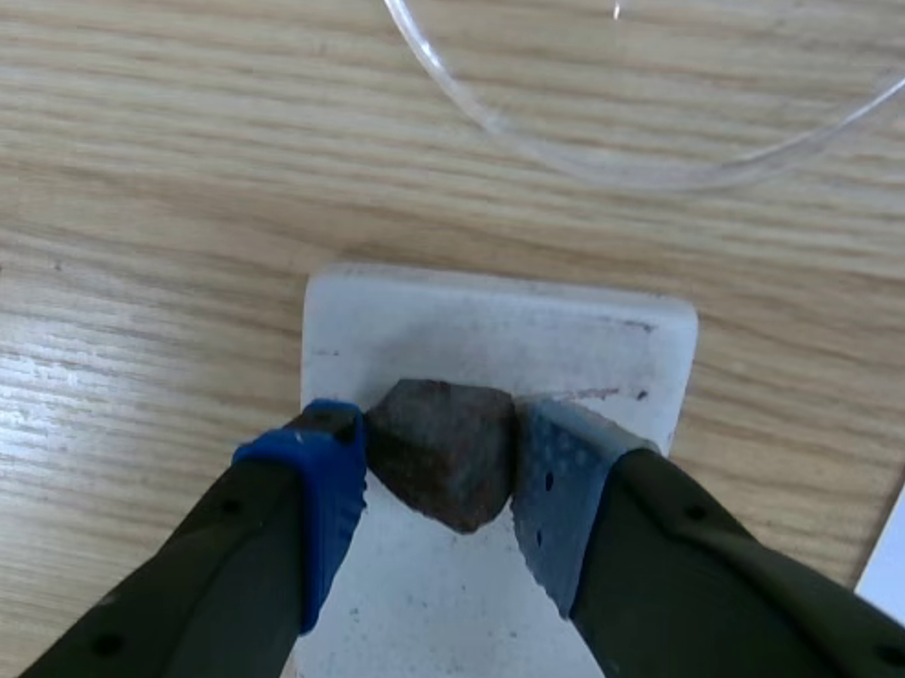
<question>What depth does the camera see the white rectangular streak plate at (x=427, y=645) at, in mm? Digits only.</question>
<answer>142</answer>
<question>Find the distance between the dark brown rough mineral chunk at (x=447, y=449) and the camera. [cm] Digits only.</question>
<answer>12.9</answer>
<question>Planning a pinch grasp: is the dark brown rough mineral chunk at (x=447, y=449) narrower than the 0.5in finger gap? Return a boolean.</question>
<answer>false</answer>
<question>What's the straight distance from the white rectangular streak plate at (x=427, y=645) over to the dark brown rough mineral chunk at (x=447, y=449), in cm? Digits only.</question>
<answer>4.1</answer>
